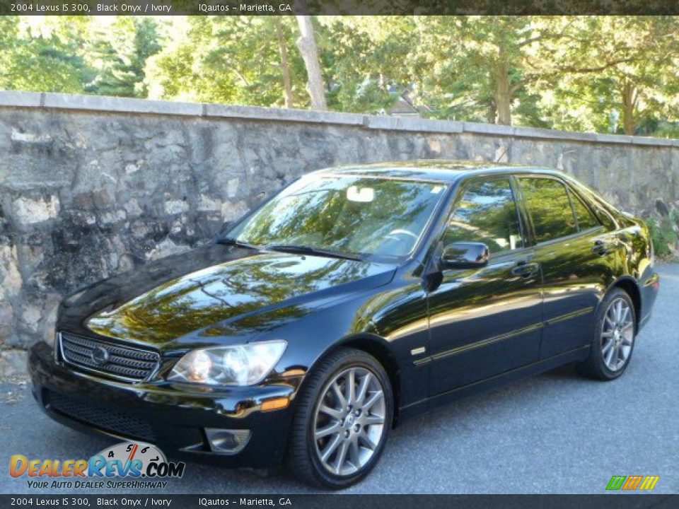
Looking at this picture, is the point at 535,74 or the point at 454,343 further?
the point at 535,74

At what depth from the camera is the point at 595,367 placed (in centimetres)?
623

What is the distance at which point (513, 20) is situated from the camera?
2262 cm

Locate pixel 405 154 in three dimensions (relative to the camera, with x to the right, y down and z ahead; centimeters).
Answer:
(72, -110, 966)

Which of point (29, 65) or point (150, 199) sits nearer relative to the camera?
point (150, 199)

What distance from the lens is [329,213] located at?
17.7 ft

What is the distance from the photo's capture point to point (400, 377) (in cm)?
457

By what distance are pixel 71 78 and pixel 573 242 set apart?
36.5 meters

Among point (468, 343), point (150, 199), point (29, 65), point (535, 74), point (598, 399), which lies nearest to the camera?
point (468, 343)

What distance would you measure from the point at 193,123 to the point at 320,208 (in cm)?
246

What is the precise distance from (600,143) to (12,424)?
10271 millimetres

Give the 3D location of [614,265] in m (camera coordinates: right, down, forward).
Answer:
(1.97, 0.08, 6.30)

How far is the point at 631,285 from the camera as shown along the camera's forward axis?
6.57m

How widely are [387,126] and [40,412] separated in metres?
5.16

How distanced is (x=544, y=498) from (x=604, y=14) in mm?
17759

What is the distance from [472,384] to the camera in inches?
199

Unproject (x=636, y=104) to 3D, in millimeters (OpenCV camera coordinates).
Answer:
(10244, -5177, 30359)

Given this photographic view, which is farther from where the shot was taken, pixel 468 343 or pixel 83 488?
pixel 468 343

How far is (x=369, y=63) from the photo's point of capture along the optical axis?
27.9 m

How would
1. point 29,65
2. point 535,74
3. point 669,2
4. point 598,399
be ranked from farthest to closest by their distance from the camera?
point 29,65 > point 535,74 > point 669,2 > point 598,399

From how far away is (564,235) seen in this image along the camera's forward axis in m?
6.01

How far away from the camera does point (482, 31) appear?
22922mm

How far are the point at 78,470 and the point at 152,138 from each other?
3492 mm
